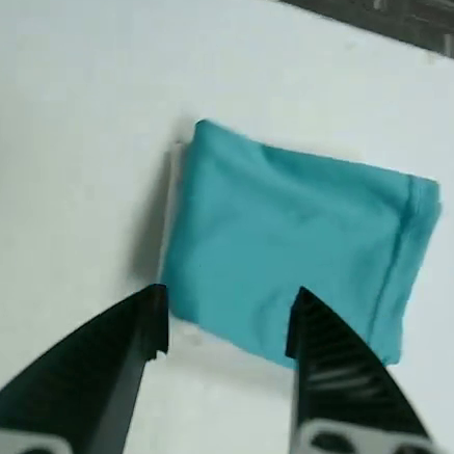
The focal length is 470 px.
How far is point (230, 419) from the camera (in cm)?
31.7
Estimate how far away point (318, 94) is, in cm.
37.4
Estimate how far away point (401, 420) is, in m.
0.08
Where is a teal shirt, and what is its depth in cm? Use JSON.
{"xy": [297, 255], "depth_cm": 30.4}
